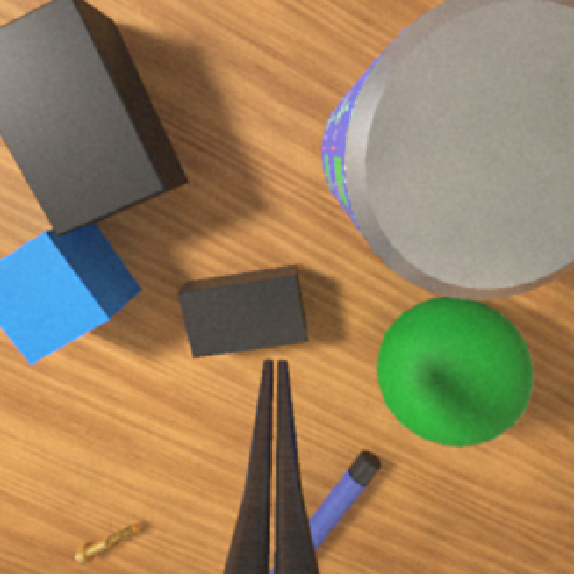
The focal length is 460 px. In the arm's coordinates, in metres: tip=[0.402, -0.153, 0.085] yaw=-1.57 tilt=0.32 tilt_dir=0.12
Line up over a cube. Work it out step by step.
Cube: pixel (55, 290)
Where the gripper would land: (284, 285)
Error right in the image ≈ -0.094 m
Error up in the image ≈ 0.001 m
Image right, in the arm's axes = (cos(yaw), sin(yaw)) = (cos(-1.57), sin(-1.57)) = (0.001, -1.000)
Image up, in the arm's axes = (-sin(yaw), cos(yaw)) = (1.000, 0.001)
Move = error right × image right + error up × image up = -0.094 × (0.001, -1.000) + 0.001 × (1.000, 0.001) = (0.001, 0.094) m
Target = tip + move = (0.402, -0.153) + (0.001, 0.094) = (0.403, -0.059) m
Distance to move = √(0.001² + 0.094²) = 0.094 m
Already lined up (within 0.02 m)? 0.094 ≥ 0.02, so no
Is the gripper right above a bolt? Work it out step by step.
Bolt: pixel (102, 545)
Where the gripper would land: (284, 285)
Error right in the image ≈ -0.105 m
Error up in the image ≈ -0.170 m
Image right, in the arm's axes = (cos(yaw), sin(yaw)) = (cos(-1.57), sin(-1.57)) = (0.001, -1.000)
Image up, in the arm's axes = (-sin(yaw), cos(yaw)) = (1.000, 0.001)
Move = error right × image right + error up × image up = -0.105 × (0.001, -1.000) + (-0.170) × (1.000, 0.001) = (-0.170, 0.105) m
Target = tip + move = (0.402, -0.153) + (-0.170, 0.105) = (0.232, -0.048) m
Distance to move = √((-0.170)² + 0.105²) = 0.200 m
Lined up (within 0.02 m)? 0.200 ≥ 0.02, so no
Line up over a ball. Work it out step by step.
Ball: pixel (455, 371)
Where the gripper would land: (284, 285)
Error right in the image ≈ 0.068 m
Error up in the image ≈ -0.020 m
Image right, in the arm's axes = (cos(yaw), sin(yaw)) = (cos(-1.57), sin(-1.57)) = (0.001, -1.000)
Image up, in the arm's axes = (-sin(yaw), cos(yaw)) = (1.000, 0.001)
Move = error right × image right + error up × image up = 0.068 × (0.001, -1.000) + (-0.020) × (1.000, 0.001) = (-0.020, -0.068) m
Target = tip + move = (0.402, -0.153) + (-0.020, -0.068) = (0.382, -0.221) m
Distance to move = √((-0.020)² + (-0.068)²) = 0.071 m
Already lined up (within 0.02 m)? 0.071 ≥ 0.02, so no
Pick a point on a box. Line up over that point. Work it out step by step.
Box: pixel (72, 113)
Where the gripper would land: (284, 285)
Error right in the image ≈ -0.080 m
Error up in the image ≈ 0.070 m
Image right, in the arm's axes = (cos(yaw), sin(yaw)) = (cos(-1.57), sin(-1.57)) = (0.001, -1.000)
Image up, in the arm's axes = (-sin(yaw), cos(yaw)) = (1.000, 0.001)
Move = error right × image right + error up × image up = -0.080 × (0.001, -1.000) + 0.070 × (1.000, 0.001) = (0.070, 0.080) m
Target = tip + move = (0.402, -0.153) + (0.070, 0.080) = (0.472, -0.073) m
Distance to move = √(0.070² + 0.080²) = 0.106 m
Already lined up (within 0.02 m)? 0.106 ≥ 0.02, so no
